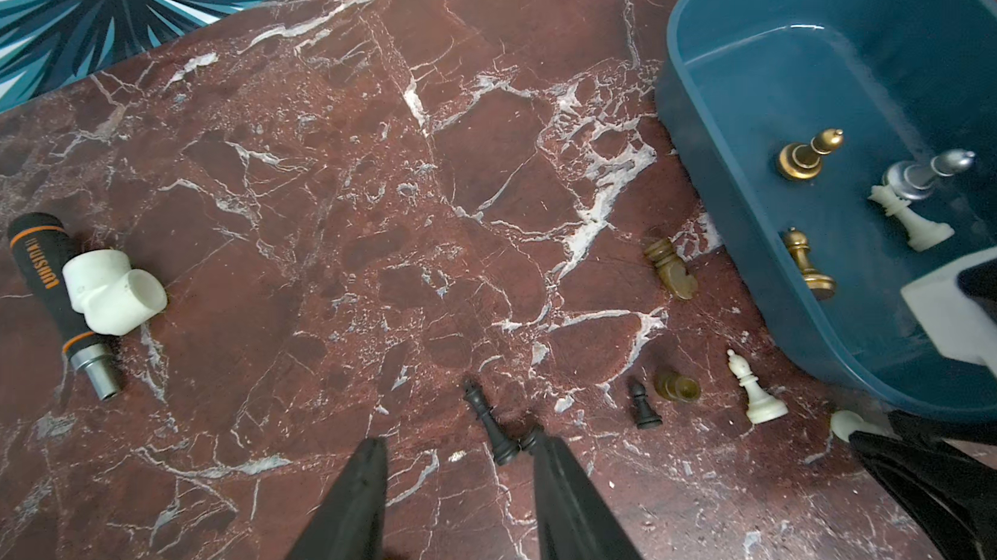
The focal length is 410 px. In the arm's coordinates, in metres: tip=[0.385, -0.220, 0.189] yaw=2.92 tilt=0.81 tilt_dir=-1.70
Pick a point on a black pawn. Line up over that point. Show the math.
Black pawn: pixel (645, 405)
Where the gripper would land: (486, 404)
Error right in the image ~ 0.095 m
Error up in the image ~ 0.000 m
Image right, in the arm's axes = (cos(yaw), sin(yaw)) = (cos(2.92), sin(2.92)) = (-0.976, 0.220)
Image up, in the arm's axes = (-sin(yaw), cos(yaw)) = (-0.220, -0.976)
Move = error right * image right + error up * image up = 0.095 * (-0.976, 0.220) + 0.000 * (-0.220, -0.976) = (-0.093, 0.021) m
Goal = tip + move = (0.385, -0.220) + (-0.093, 0.021) = (0.292, -0.199) m
Distance to move = sqrt((-0.093)**2 + 0.021**2) = 0.095 m
Already lined up (within 0.02 m)? 0.095 >= 0.02, so no
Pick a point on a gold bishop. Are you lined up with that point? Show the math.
Gold bishop: pixel (807, 156)
Where the gripper would land: (486, 404)
Error right in the image ~ 0.209 m
Error up in the image ~ 0.139 m
Image right, in the arm's axes = (cos(yaw), sin(yaw)) = (cos(2.92), sin(2.92)) = (-0.976, 0.220)
Image up, in the arm's axes = (-sin(yaw), cos(yaw)) = (-0.220, -0.976)
Move = error right * image right + error up * image up = 0.209 * (-0.976, 0.220) + 0.139 * (-0.220, -0.976) = (-0.235, -0.090) m
Goal = tip + move = (0.385, -0.220) + (-0.235, -0.090) = (0.150, -0.310) m
Distance to move = sqrt((-0.235)**2 + (-0.090)**2) = 0.252 m
Lined up (within 0.02 m)? 0.252 >= 0.02, so no
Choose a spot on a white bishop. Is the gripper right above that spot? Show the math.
White bishop: pixel (753, 390)
Where the gripper would land: (486, 404)
Error right in the image ~ 0.155 m
Error up in the image ~ 0.008 m
Image right, in the arm's axes = (cos(yaw), sin(yaw)) = (cos(2.92), sin(2.92)) = (-0.976, 0.220)
Image up, in the arm's axes = (-sin(yaw), cos(yaw)) = (-0.220, -0.976)
Move = error right * image right + error up * image up = 0.155 * (-0.976, 0.220) + 0.008 * (-0.220, -0.976) = (-0.153, 0.026) m
Goal = tip + move = (0.385, -0.220) + (-0.153, 0.026) = (0.232, -0.194) m
Distance to move = sqrt((-0.153)**2 + 0.026**2) = 0.155 m
Lined up (within 0.02 m)? 0.155 >= 0.02, so no
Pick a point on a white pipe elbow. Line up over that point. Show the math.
White pipe elbow: pixel (117, 290)
Where the gripper would land: (486, 404)
Error right in the image ~ -0.253 m
Error up in the image ~ 0.069 m
Image right, in the arm's axes = (cos(yaw), sin(yaw)) = (cos(2.92), sin(2.92)) = (-0.976, 0.220)
Image up, in the arm's axes = (-sin(yaw), cos(yaw)) = (-0.220, -0.976)
Move = error right * image right + error up * image up = -0.253 * (-0.976, 0.220) + 0.069 * (-0.220, -0.976) = (0.232, -0.123) m
Goal = tip + move = (0.385, -0.220) + (0.232, -0.123) = (0.617, -0.343) m
Distance to move = sqrt(0.232**2 + (-0.123)**2) = 0.263 m
Already lined up (within 0.02 m)? 0.263 >= 0.02, so no
